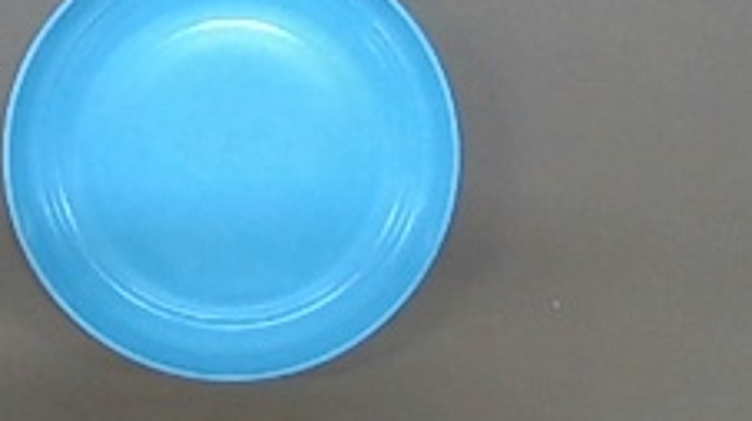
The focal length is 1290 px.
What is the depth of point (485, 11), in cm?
57.8
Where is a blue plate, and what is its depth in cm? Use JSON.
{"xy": [226, 127], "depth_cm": 57.5}
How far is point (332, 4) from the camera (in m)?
0.567
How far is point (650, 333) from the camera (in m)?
0.599
